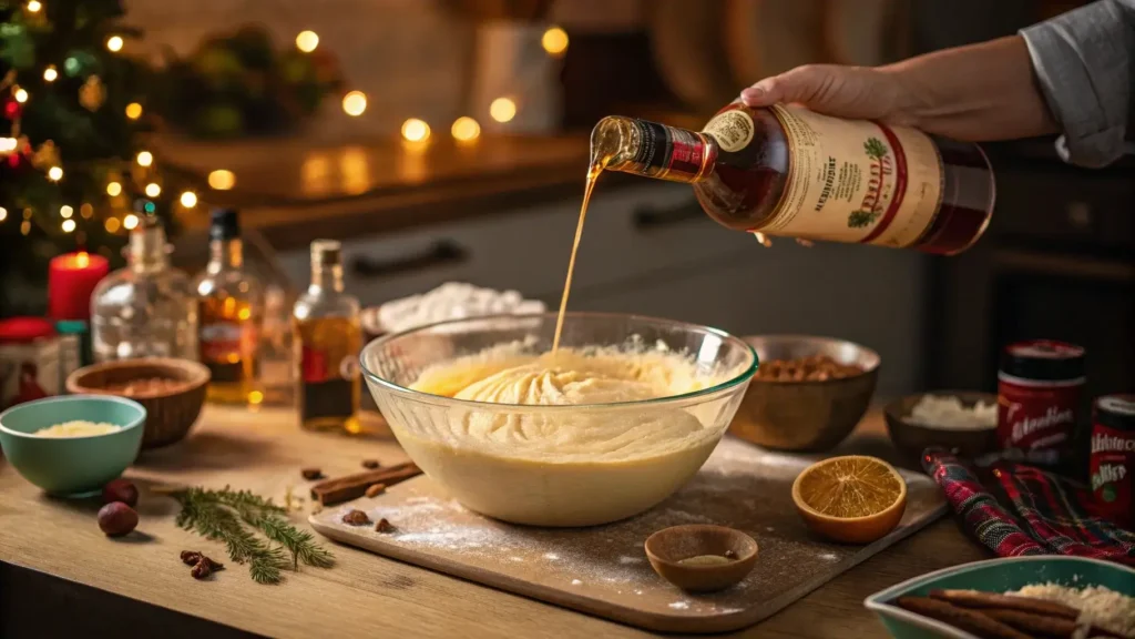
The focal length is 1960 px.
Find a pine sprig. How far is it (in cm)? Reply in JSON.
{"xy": [243, 540], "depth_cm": 136.4}
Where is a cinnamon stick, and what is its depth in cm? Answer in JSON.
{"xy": [1004, 602], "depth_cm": 118.6}
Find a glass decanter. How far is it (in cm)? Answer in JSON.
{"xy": [144, 303], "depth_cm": 169.7}
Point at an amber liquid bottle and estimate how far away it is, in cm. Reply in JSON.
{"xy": [813, 174], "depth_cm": 140.4}
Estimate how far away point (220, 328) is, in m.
1.73
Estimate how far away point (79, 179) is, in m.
1.78
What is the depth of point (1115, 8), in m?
1.58
